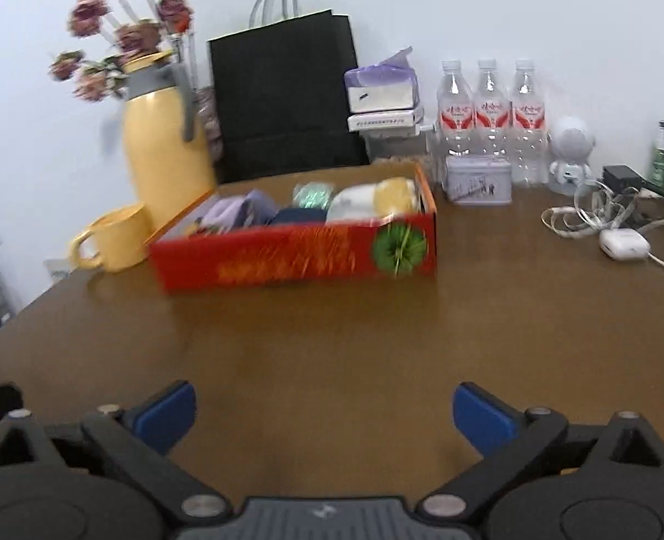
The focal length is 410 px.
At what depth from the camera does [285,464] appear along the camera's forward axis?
0.786ft

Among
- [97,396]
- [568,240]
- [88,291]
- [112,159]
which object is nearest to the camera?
[97,396]

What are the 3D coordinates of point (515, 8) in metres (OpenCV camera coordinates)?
(0.313, -0.449, 0.544)

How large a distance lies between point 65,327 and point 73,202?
0.815 meters

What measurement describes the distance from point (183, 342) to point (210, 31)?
660mm

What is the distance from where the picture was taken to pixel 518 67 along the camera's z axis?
22.98 inches

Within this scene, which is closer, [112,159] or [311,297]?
[311,297]

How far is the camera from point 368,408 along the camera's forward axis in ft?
0.902

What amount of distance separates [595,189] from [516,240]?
28.3cm

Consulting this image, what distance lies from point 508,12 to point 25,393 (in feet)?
2.864

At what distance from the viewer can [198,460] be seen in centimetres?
24.8

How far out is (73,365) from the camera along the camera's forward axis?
0.368 meters

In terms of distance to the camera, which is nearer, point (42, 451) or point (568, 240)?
point (42, 451)

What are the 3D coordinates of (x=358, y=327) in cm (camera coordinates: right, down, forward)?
(2.4, 5.1, 36.5)

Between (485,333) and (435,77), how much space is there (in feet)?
1.673

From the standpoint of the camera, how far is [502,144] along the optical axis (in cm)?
62.8

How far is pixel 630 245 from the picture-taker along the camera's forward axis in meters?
0.383

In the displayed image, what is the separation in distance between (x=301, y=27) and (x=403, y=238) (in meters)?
0.415

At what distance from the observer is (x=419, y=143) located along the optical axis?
608 millimetres

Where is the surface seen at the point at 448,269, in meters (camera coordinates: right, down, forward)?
(0.127, -0.001, 0.435)

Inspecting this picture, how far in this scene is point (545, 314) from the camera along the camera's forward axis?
0.335 meters

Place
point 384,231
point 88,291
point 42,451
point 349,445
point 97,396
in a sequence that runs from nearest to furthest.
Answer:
point 42,451, point 349,445, point 97,396, point 384,231, point 88,291

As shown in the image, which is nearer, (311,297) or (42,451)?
(42,451)
